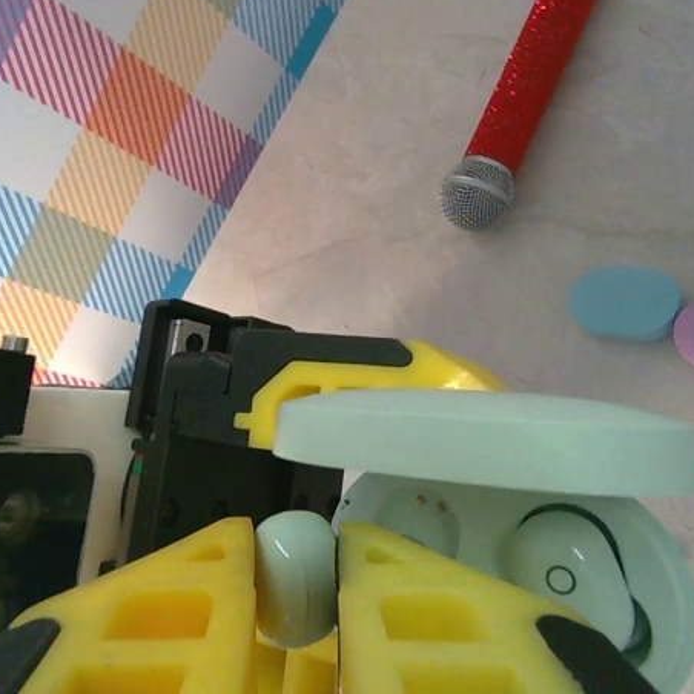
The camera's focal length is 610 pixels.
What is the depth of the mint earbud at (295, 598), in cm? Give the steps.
True size: about 1.8 cm
Endpoints: (295, 510), (295, 648)
Size in the image = 648 - 510 = 138 px
Distance from the camera = focal length * true size / size in the image = 610 * 1.8 / 138 = 8.0 cm
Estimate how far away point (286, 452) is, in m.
0.088
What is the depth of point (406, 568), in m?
0.074
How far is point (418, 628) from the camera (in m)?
0.071
